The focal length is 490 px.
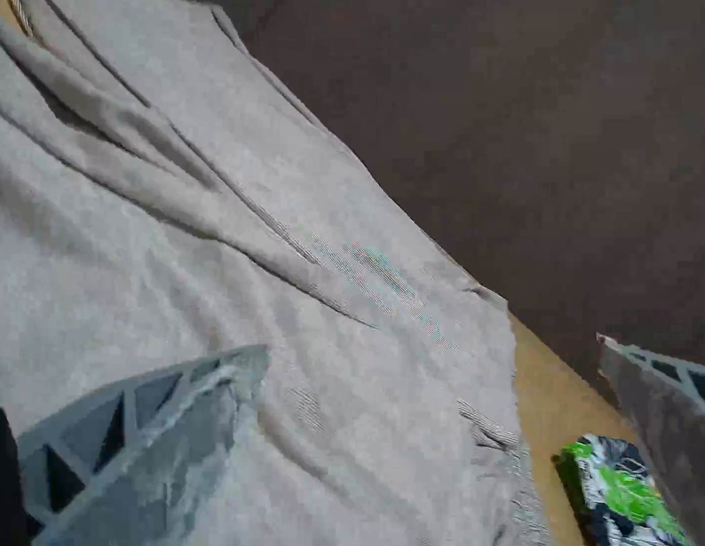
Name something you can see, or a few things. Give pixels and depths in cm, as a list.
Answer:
- grey pants [97,245]: 19.8 cm

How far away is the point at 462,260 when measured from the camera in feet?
3.588

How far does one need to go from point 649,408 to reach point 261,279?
0.661 feet

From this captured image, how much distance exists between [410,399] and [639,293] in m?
1.023

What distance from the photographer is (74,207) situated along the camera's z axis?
201 millimetres

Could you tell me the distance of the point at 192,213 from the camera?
0.810 ft

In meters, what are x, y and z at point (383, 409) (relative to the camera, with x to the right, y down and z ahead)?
(0.015, 0.074, 0.267)

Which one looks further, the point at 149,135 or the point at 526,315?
the point at 526,315

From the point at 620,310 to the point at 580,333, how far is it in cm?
11.5

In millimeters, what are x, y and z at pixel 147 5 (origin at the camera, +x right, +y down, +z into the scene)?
(-179, -221, 391)

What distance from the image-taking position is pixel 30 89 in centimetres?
22.1

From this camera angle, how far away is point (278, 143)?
39.9 centimetres

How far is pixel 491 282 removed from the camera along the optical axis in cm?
110.9

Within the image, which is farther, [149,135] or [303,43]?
[303,43]

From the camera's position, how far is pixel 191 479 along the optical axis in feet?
0.292

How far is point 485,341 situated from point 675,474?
0.336 meters

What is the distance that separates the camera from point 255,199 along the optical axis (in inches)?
12.01

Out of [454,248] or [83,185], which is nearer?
[83,185]
